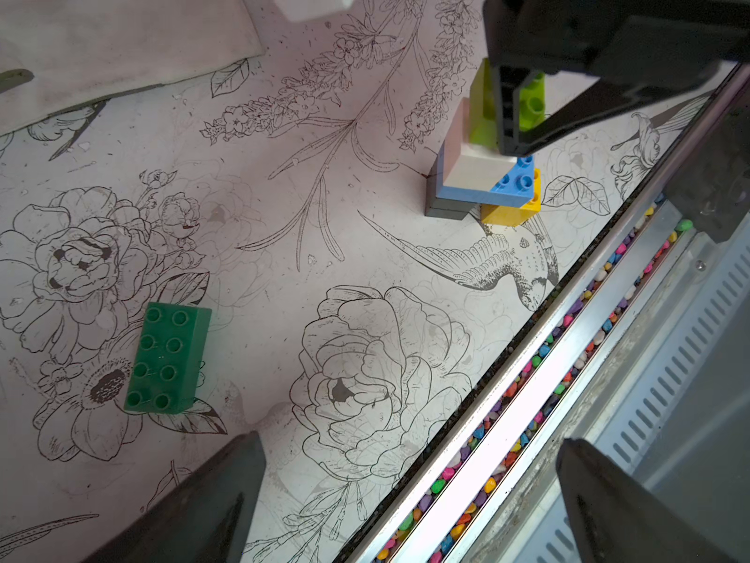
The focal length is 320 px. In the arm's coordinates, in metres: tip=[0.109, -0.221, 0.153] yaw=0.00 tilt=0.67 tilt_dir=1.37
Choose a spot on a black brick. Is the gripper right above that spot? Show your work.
Black brick: pixel (445, 205)
Where the gripper would land: (383, 387)
Offset right in the picture ≈ 0.041 m
Offset up in the picture ≈ 0.124 m
Picture right, in the arm's axes = (cos(yaw), sin(yaw)) = (cos(0.00), sin(0.00)) = (1.000, 0.000)
Picture up, in the arm's axes = (-sin(yaw), cos(yaw)) = (0.000, 1.000)
Move = offset right × picture right + offset up × picture up = 0.041 × (1.000, 0.000) + 0.124 × (0.000, 1.000) = (0.041, 0.124) m
Target = tip + move = (0.109, -0.221) + (0.041, 0.124) = (0.150, -0.097) m
Length of the move = √(0.041² + 0.124²) = 0.131 m
Lined up (within 0.02 m)? 0.131 ≥ 0.02, so no
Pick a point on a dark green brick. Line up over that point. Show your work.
Dark green brick: pixel (168, 358)
Where the gripper would land: (383, 387)
Offset right in the picture ≈ -0.137 m
Offset up in the picture ≈ 0.022 m
Picture right, in the arm's axes = (cos(yaw), sin(yaw)) = (cos(0.00), sin(0.00)) = (1.000, 0.000)
Picture up, in the arm's axes = (-sin(yaw), cos(yaw)) = (0.000, 1.000)
Move = offset right × picture right + offset up × picture up = -0.137 × (1.000, 0.000) + 0.022 × (0.000, 1.000) = (-0.137, 0.022) m
Target = tip + move = (0.109, -0.221) + (-0.137, 0.022) = (-0.028, -0.199) m
Length of the move = √((-0.137)² + 0.022²) = 0.139 m
Lined up already (within 0.02 m)? 0.139 ≥ 0.02, so no
